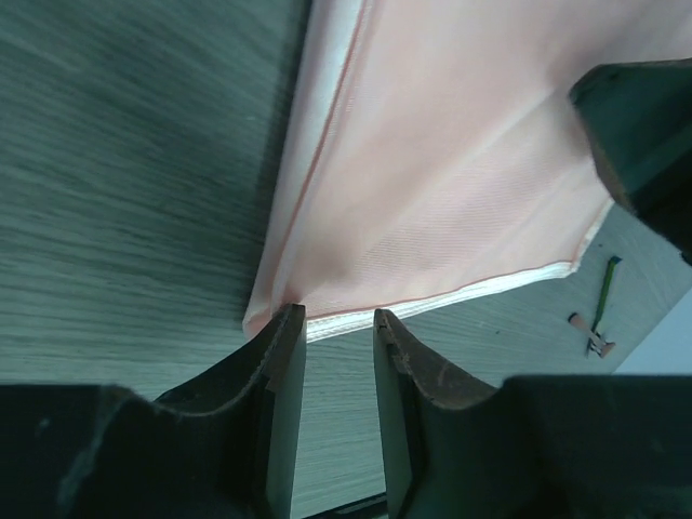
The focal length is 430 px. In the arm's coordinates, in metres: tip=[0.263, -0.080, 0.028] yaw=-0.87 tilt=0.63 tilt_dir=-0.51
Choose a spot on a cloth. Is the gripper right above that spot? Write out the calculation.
Cloth: pixel (438, 184)
Where the gripper would land: (316, 291)
Offset right in the picture: about 0.055 m
Offset up in the picture: about 0.030 m
Picture right, in the arm's axes = (cos(yaw), sin(yaw)) = (cos(-0.87), sin(-0.87)) = (0.645, -0.764)
Picture up, in the arm's axes = (-sin(yaw), cos(yaw)) = (0.764, 0.645)
Move = offset right * picture right + offset up * picture up = 0.055 * (0.645, -0.764) + 0.030 * (0.764, 0.645) = (0.058, -0.023) m
New position = tip + move = (0.263, -0.080) + (0.058, -0.023) = (0.321, -0.103) m
Distance to move = sqrt(0.058^2 + (-0.023)^2) = 0.062 m
Lined up (within 0.02 m)? 0.062 >= 0.02, so no
